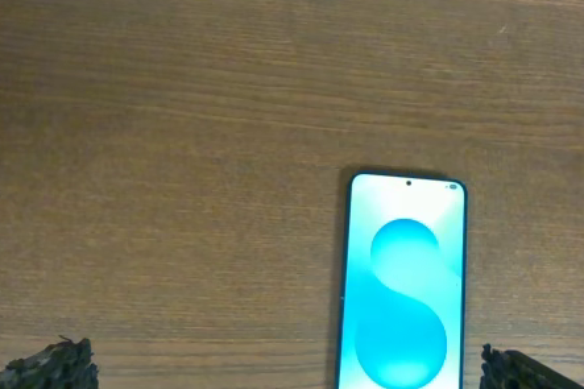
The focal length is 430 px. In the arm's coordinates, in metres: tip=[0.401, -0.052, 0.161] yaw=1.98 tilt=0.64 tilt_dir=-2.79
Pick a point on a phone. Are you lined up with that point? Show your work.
Phone: pixel (400, 350)
Spot straight below the gripper: (282, 323)
Offset right in the image: about 0.071 m
Offset up in the image: about -0.014 m
Image right, in the arm's axes = (cos(yaw), sin(yaw)) = (cos(1.98), sin(1.98)) = (-0.398, 0.917)
Image up, in the arm's axes = (-sin(yaw), cos(yaw)) = (-0.917, -0.398)
Move = offset right * image right + offset up * image up = 0.071 * (-0.398, 0.917) + (-0.014) * (-0.917, -0.398) = (-0.015, 0.071) m
New position = tip + move = (0.401, -0.052) + (-0.015, 0.071) = (0.386, 0.019) m
Length of the move = sqrt((-0.015)^2 + 0.071^2) = 0.073 m
Lined up (within 0.02 m)? 0.073 >= 0.02, so no
